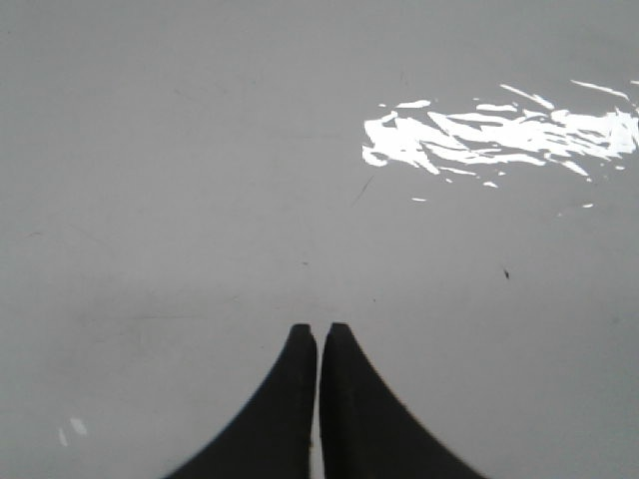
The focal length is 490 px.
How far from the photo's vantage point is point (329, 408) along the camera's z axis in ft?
0.306

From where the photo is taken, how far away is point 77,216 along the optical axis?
0.693ft

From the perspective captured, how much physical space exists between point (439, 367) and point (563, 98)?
0.137 meters

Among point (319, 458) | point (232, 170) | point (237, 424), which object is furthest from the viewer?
point (232, 170)

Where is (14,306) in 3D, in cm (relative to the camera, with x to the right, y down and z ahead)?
(-12.2, 3.5, 19.8)

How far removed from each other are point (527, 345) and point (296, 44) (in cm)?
17.0

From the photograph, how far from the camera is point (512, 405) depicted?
7.36 inches

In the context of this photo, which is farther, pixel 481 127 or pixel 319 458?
pixel 481 127

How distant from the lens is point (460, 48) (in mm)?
240

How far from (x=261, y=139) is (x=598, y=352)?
16.4cm

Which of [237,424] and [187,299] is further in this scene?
[187,299]

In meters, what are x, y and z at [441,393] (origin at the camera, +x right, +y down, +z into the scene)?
(0.046, 0.066, 0.189)

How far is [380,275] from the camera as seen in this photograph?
0.669ft

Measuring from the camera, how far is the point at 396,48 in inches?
9.44

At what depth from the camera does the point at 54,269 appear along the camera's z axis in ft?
0.667

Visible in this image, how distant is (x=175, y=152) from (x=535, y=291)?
16.5 cm

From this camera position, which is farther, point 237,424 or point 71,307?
point 71,307

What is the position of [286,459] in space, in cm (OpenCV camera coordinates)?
(-0.4, 3.1, 6.4)

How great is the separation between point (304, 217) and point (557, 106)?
0.128 meters

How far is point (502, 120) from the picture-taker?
22.6 cm

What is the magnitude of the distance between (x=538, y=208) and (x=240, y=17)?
6.60 inches

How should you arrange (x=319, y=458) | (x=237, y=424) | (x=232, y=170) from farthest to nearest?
(x=232, y=170) > (x=319, y=458) > (x=237, y=424)

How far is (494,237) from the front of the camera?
209mm
